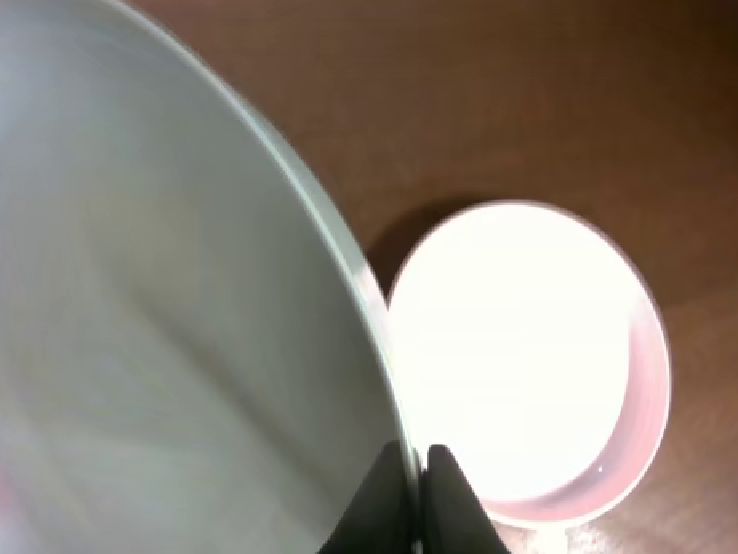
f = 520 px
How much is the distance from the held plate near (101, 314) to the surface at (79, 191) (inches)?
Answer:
1.2 inches
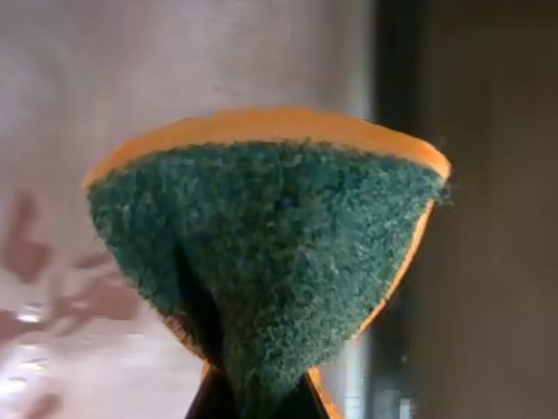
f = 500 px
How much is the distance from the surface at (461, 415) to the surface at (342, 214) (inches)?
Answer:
6.4 inches
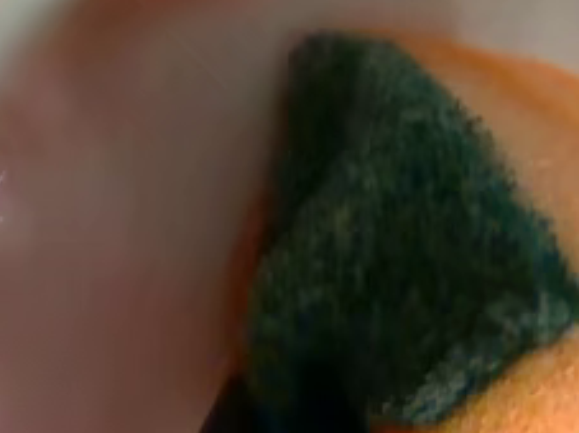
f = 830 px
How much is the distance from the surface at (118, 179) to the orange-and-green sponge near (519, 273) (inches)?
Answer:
2.0 inches
